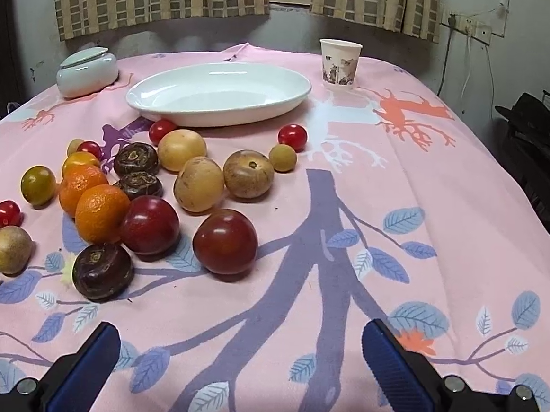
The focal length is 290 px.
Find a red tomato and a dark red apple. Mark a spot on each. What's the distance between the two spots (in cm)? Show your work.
Red tomato: pixel (292, 135), depth ~ 27.5 cm
Dark red apple: pixel (150, 229), depth ~ 17.5 cm
Gap across the image ~ 14.5 cm
Depth gap = 27.5 - 17.5 = 10.0 cm
Total distance = sqrt(gap across the image**2 + depth gap**2) = sqrt(14.5**2 + 10.0**2) = 17.6 cm
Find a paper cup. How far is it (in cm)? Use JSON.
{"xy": [339, 54], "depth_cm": 37.6}
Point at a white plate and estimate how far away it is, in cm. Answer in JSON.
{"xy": [202, 94], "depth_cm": 40.0}
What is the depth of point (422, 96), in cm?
40.9
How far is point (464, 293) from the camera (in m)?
0.157
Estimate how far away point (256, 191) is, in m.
0.221
